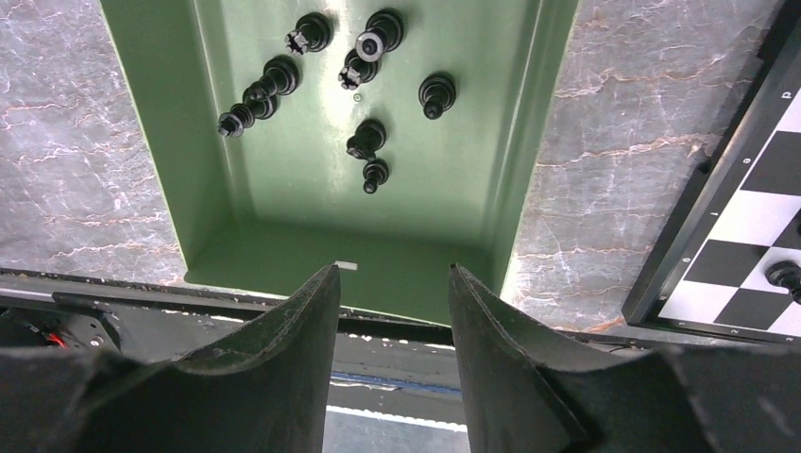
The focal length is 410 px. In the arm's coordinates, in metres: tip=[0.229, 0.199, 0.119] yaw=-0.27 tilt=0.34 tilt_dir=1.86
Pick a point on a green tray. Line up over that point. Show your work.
Green tray: at (274, 212)
Going straight down, the gripper lands at: (428, 154)
Offset right in the picture ~ -0.105 m
Offset up in the picture ~ -0.052 m
Picture right, in the arm's axes = (cos(yaw), sin(yaw)) = (cos(-0.27), sin(-0.27)) = (0.964, -0.267)
Picture up, in the arm's axes = (-sin(yaw), cos(yaw)) = (0.267, 0.964)
Move = offset right * picture right + offset up * picture up = -0.105 * (0.964, -0.267) + (-0.052) * (0.267, 0.964) = (-0.115, -0.022) m
Target = tip + move = (0.229, 0.199) + (-0.115, -0.022) = (0.114, 0.177) m
Length of the move = sqrt((-0.115)**2 + (-0.022)**2) = 0.117 m
Lined up before moving (within 0.02 m)? 0.117 >= 0.02, so no
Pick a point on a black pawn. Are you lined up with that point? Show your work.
Black pawn: at (782, 274)
Going straight down, the gripper lands at: (428, 154)
Offset right in the picture ~ 0.199 m
Offset up in the picture ~ -0.048 m
Picture right, in the arm's axes = (cos(yaw), sin(yaw)) = (cos(-0.27), sin(-0.27)) = (0.964, -0.267)
Picture up, in the arm's axes = (-sin(yaw), cos(yaw)) = (0.267, 0.964)
Move = offset right * picture right + offset up * picture up = 0.199 * (0.964, -0.267) + (-0.048) * (0.267, 0.964) = (0.179, -0.099) m
Target = tip + move = (0.229, 0.199) + (0.179, -0.099) = (0.408, 0.100) m
Length of the move = sqrt(0.179**2 + (-0.099)**2) = 0.205 m
Lined up (within 0.02 m)? 0.205 >= 0.02, so no
